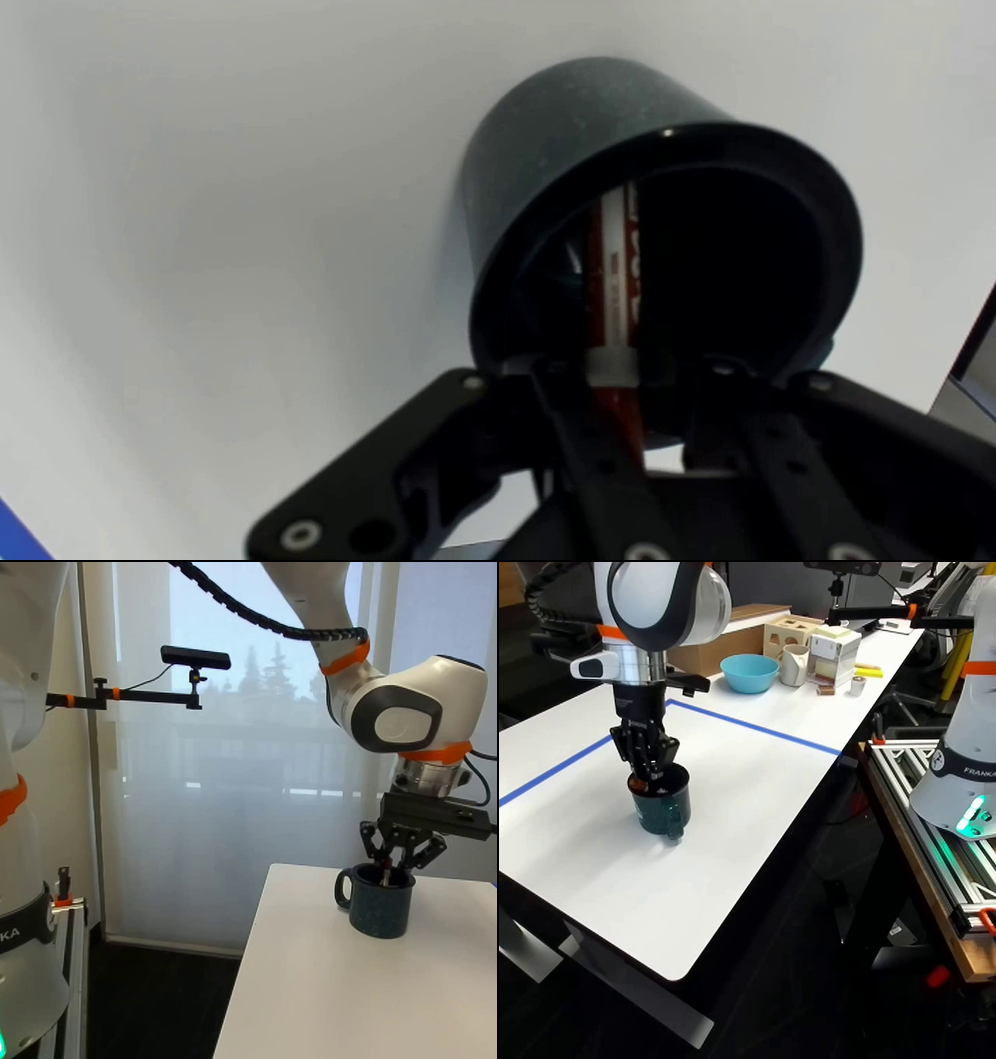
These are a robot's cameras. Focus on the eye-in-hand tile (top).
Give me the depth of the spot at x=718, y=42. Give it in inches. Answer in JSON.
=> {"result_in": 8}
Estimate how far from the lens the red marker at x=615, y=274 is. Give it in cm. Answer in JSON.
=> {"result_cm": 16}
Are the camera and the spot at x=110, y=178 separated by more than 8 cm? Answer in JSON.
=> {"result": true}
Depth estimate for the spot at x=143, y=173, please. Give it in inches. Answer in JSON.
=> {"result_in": 8}
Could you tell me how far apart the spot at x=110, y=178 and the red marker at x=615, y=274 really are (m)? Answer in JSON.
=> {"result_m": 0.18}
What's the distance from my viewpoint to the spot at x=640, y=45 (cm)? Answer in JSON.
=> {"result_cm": 20}
